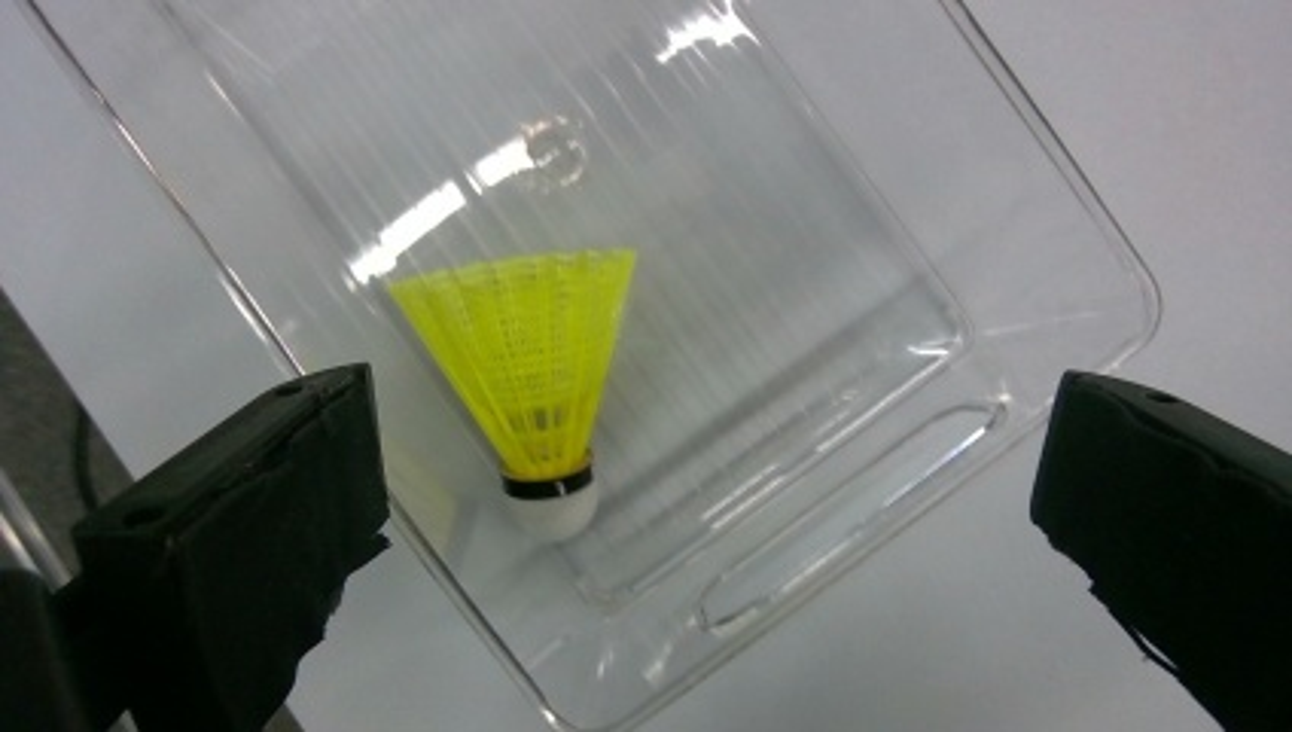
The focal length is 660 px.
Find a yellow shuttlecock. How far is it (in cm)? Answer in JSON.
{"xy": [525, 358], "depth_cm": 18.9}
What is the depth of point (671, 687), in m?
0.212
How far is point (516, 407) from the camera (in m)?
0.188
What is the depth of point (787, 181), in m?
0.212
